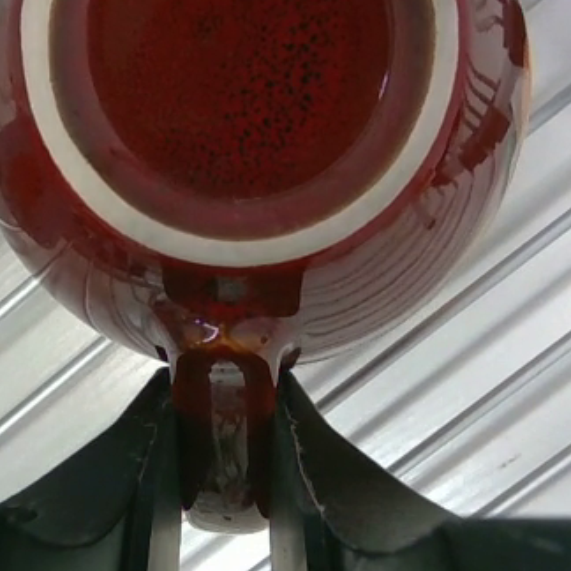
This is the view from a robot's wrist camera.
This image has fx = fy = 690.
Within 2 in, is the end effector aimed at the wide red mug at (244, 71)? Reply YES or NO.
NO

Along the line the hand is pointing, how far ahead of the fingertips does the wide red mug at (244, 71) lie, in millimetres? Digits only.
11

